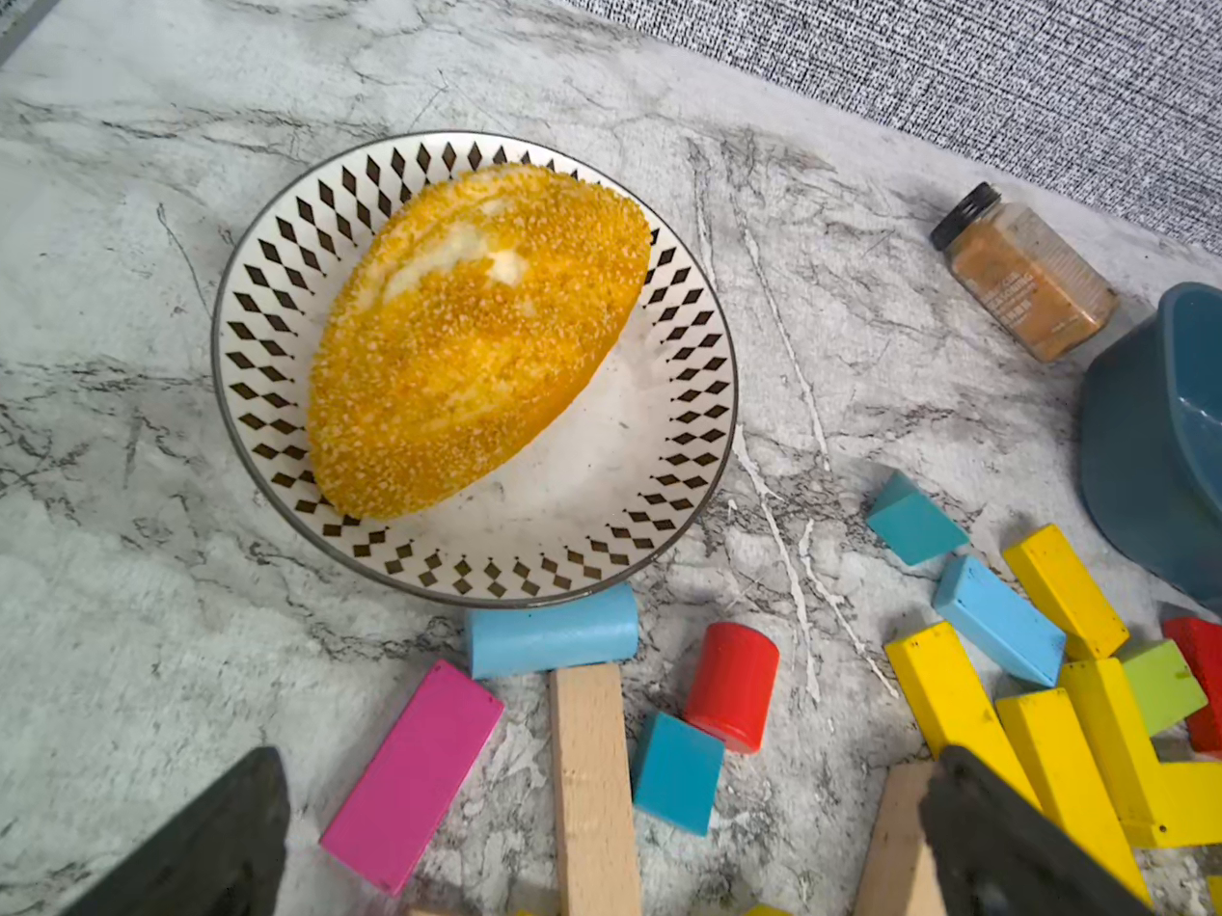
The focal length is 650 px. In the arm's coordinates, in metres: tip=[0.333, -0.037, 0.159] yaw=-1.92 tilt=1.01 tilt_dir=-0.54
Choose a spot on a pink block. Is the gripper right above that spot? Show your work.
Pink block: at (413, 772)
Going straight down, the gripper lands at: (469, 787)
Offset right in the picture ≈ -0.020 m
Offset up in the picture ≈ 0.005 m
Picture right, in the arm's axes = (cos(yaw), sin(yaw)) = (cos(-1.92), sin(-1.92)) = (-0.342, -0.940)
Picture up, in the arm's axes = (-sin(yaw), cos(yaw)) = (0.940, -0.342)
Move = offset right * picture right + offset up * picture up = -0.020 * (-0.342, -0.940) + 0.005 * (0.940, -0.342) = (0.012, 0.017) m
Target = tip + move = (0.333, -0.037) + (0.012, 0.017) = (0.345, -0.020) m
Distance to move = sqrt(0.012^2 + 0.017^2) = 0.021 m
Lined up (within 0.02 m)? 0.021 >= 0.02, so no
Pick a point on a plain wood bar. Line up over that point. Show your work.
Plain wood bar: at (591, 793)
Going straight down, the gripper lands at: (469, 787)
Offset right in the picture ≈ 0.039 m
Offset up in the picture ≈ -0.001 m
Picture right, in the arm's axes = (cos(yaw), sin(yaw)) = (cos(-1.92), sin(-1.92)) = (-0.342, -0.940)
Picture up, in the arm's axes = (-sin(yaw), cos(yaw)) = (0.940, -0.342)
Move = offset right * picture right + offset up * picture up = 0.039 * (-0.342, -0.940) + (-0.001) * (0.940, -0.342) = (-0.014, -0.036) m
Target = tip + move = (0.333, -0.037) + (-0.014, -0.036) = (0.319, -0.073) m
Distance to move = sqrt((-0.014)^2 + (-0.036)^2) = 0.039 m
Lined up to begin with (within 0.02 m)? 0.039 >= 0.02, so no
